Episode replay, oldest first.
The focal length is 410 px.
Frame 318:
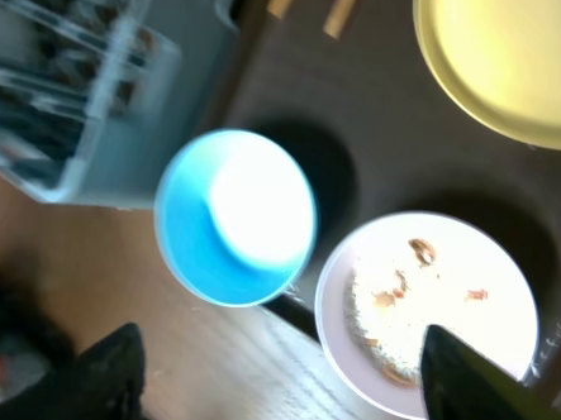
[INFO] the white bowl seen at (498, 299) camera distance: 256 millimetres
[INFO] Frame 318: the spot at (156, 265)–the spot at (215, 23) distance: 204 millimetres
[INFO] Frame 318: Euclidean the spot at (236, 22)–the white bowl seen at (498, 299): 266 millimetres
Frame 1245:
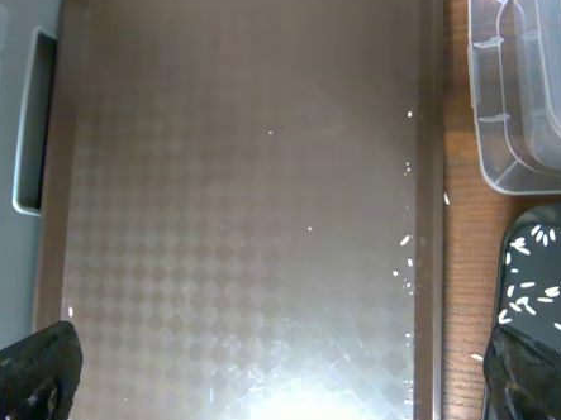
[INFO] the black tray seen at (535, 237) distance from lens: 223 millimetres
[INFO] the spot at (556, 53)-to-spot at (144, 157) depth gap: 172 millimetres
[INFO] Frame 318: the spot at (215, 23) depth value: 295 millimetres
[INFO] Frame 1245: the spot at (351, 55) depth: 266 millimetres
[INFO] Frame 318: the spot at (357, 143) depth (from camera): 290 millimetres
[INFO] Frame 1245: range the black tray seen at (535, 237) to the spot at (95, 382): 317 millimetres
